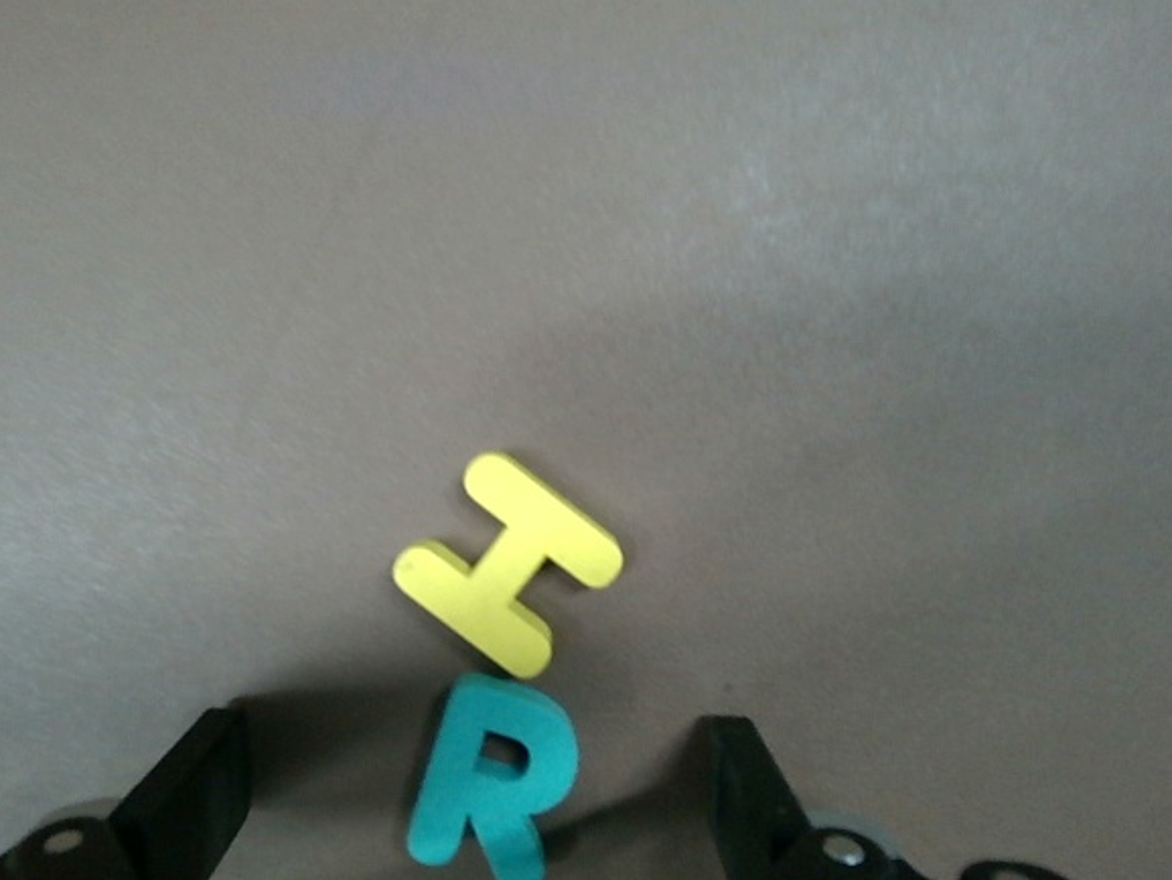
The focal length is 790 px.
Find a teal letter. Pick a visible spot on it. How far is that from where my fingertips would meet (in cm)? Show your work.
Where the fingertips would meet: pixel (480, 754), depth ≈ 16.4 cm
Teal letter: pixel (475, 791), depth ≈ 13.8 cm
Ahead = object depth - fingertip depth = 13.8 - 16.4 = -2.6 cm
Right of the fingertips ≈ 0.1 cm
Down from the fingertips ≈ -0.3 cm
Straight-line distance = sqrt(ahead^2 + right^2 + down^2) = sqrt((-2.6)^2 + 0.1^2 + (-0.3)^2) = 2.6 cm
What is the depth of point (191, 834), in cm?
12.6
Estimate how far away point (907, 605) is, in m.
0.142
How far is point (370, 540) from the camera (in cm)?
14.4
